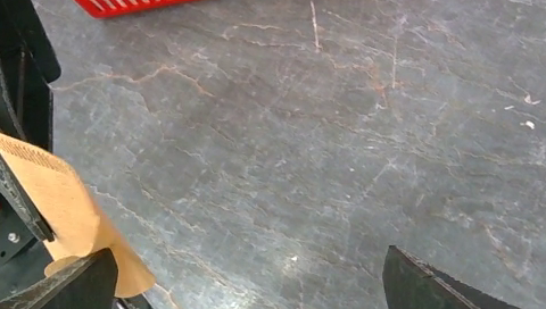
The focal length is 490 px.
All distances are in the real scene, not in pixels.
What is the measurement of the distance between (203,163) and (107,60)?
194 millimetres

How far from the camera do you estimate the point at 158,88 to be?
1.785ft

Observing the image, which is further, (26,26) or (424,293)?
(26,26)

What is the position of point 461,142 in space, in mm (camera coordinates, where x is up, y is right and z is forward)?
(10, 165, 440)

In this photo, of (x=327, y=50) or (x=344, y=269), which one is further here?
(x=327, y=50)

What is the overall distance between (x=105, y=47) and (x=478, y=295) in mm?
568

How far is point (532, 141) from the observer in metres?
0.426

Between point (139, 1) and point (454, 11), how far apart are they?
342mm

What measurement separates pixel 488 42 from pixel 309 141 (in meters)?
0.191

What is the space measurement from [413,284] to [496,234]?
31.3 cm

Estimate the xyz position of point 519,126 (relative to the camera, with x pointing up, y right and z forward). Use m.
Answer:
(0.023, 0.213, 0.435)

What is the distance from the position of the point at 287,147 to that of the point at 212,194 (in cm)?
8.6

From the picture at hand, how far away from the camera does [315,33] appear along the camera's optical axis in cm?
52.8

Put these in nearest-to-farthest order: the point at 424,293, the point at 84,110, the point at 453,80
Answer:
the point at 424,293, the point at 453,80, the point at 84,110

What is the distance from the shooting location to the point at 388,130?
461 mm

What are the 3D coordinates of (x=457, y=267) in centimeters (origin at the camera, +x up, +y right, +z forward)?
(-9.2, 14.9, 39.3)

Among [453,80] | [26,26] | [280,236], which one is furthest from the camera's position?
[453,80]

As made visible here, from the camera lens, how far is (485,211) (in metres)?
0.408

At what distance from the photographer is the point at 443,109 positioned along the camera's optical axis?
1.501 ft

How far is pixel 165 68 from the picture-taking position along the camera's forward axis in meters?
0.554

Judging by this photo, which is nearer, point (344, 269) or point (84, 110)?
point (344, 269)

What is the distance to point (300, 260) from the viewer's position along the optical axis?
1.387 ft

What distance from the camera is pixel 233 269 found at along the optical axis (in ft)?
1.419
